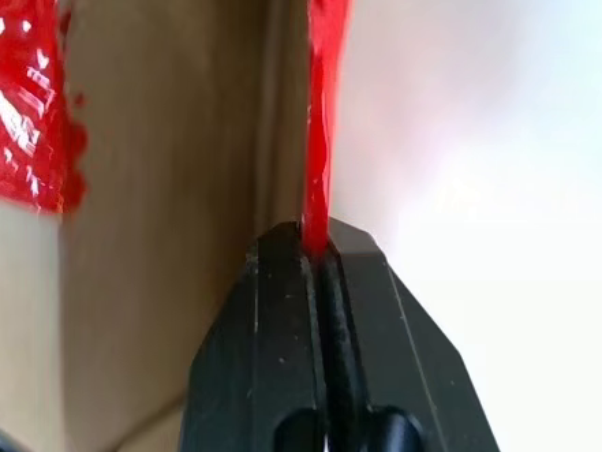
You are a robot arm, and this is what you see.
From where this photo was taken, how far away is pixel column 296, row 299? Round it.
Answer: 3 inches
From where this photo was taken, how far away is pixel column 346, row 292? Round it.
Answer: 3 inches
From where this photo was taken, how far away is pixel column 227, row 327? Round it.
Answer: 3 inches
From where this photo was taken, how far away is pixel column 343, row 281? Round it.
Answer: 3 inches
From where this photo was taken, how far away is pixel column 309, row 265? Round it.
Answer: 3 inches
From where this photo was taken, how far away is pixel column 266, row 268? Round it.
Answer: 3 inches
